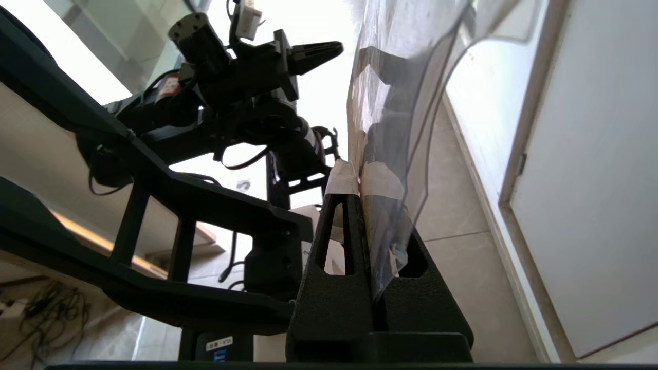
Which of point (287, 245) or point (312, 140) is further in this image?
point (312, 140)

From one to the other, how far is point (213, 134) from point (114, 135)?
0.334m

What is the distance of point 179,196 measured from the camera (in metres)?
0.237

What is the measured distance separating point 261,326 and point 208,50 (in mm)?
354

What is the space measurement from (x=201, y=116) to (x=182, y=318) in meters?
0.381

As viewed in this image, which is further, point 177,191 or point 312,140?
point 312,140

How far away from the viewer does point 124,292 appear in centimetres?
17.2

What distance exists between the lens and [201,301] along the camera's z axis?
0.197 meters

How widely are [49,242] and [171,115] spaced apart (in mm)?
393

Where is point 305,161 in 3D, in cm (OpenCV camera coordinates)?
(-4.8, -4.4, 60.9)

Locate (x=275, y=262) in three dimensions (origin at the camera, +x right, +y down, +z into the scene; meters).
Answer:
(-0.044, 0.060, 0.262)

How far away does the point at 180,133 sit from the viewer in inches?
20.46

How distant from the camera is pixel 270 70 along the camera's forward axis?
464mm

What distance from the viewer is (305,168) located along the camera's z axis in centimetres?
62.1

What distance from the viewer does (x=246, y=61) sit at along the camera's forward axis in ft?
1.512

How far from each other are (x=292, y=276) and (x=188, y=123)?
36.0 cm

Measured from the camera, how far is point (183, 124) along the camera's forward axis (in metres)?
0.511

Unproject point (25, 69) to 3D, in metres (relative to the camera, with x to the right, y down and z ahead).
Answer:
(-0.138, -0.052, 0.149)

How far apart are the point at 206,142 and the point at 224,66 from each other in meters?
0.129

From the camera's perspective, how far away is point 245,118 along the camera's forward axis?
1.626 ft
